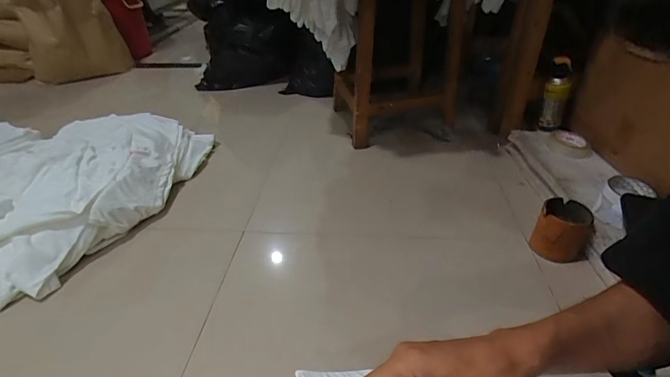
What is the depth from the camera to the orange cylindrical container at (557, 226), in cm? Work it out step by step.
Opposite edges: (575, 200), (551, 261)
Real span parallel to the image plane ≈ 12.5 cm
Span in the image = sqrt((575 - 551)^2 + (261 - 200)^2) = 66 px
Focal length ≈ 370 px
Depth = focal length * real span / span in the image = 370 * 12.5 / 66 = 70.1 cm
